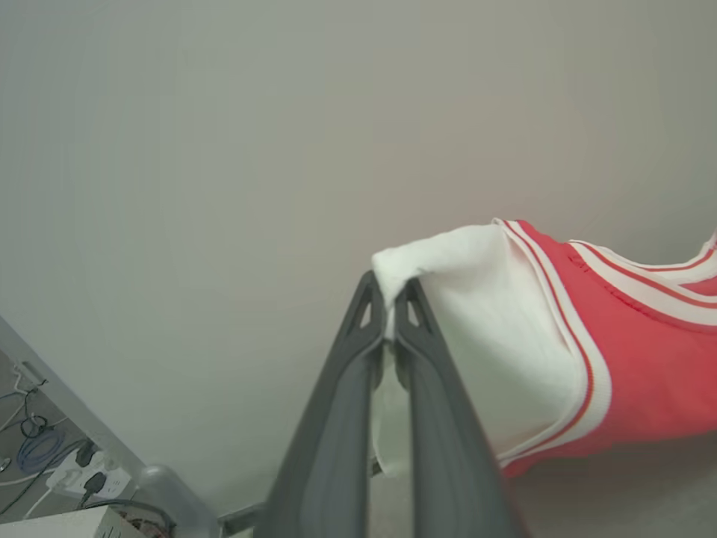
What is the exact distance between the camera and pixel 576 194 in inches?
16.12

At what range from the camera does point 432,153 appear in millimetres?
356

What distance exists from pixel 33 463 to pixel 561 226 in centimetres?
124.4

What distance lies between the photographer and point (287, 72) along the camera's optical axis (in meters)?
0.300

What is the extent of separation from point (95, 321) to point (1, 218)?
0.123 metres

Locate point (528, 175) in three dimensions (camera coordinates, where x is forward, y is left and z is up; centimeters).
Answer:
(38.6, -18.5, 10.2)

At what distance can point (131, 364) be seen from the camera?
1.325ft

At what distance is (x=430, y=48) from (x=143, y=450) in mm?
566

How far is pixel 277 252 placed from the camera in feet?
1.224

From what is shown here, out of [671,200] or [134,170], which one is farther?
[671,200]

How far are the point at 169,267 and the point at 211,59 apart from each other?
194 millimetres

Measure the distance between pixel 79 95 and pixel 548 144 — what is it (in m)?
0.433

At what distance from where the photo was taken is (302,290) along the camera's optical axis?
39.8 cm

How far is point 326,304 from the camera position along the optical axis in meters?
0.412

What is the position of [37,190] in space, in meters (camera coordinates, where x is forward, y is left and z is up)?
(0.308, 0.274, 0.067)

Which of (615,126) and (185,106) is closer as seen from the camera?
(185,106)

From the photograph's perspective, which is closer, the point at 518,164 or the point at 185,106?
the point at 185,106

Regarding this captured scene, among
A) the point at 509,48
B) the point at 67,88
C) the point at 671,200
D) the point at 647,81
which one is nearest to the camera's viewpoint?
the point at 67,88

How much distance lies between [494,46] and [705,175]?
0.357 m

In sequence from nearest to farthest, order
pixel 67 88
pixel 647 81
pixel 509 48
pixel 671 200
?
1. pixel 67 88
2. pixel 509 48
3. pixel 647 81
4. pixel 671 200

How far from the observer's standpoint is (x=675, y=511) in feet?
0.700

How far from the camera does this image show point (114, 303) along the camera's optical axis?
0.368 meters

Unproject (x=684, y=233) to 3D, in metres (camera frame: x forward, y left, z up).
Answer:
(0.473, -0.451, 0.049)
